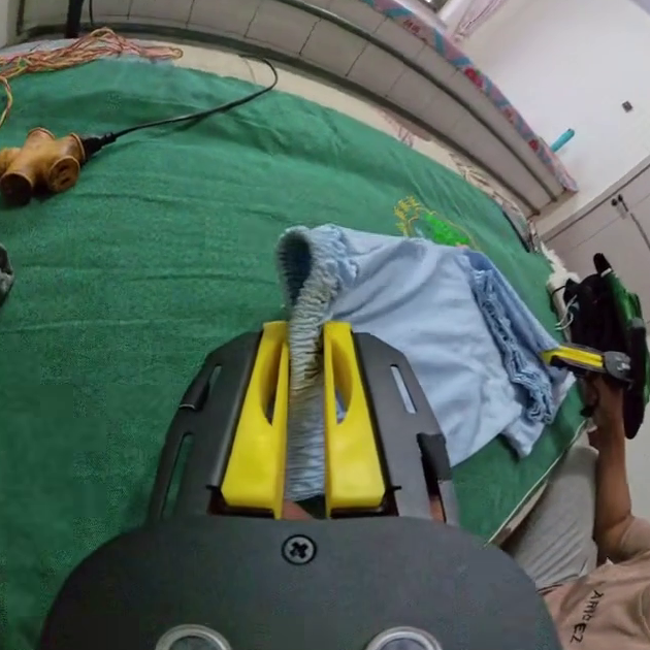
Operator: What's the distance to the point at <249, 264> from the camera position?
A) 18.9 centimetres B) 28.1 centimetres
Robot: B)
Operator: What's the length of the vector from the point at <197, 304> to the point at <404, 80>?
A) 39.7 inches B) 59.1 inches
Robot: B)
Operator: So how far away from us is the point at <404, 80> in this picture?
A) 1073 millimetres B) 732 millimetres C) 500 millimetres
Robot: A)
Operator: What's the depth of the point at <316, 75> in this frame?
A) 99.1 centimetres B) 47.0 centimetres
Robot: A)
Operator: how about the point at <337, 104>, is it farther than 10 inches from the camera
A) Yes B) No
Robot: A)
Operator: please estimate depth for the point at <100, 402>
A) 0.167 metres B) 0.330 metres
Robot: A)
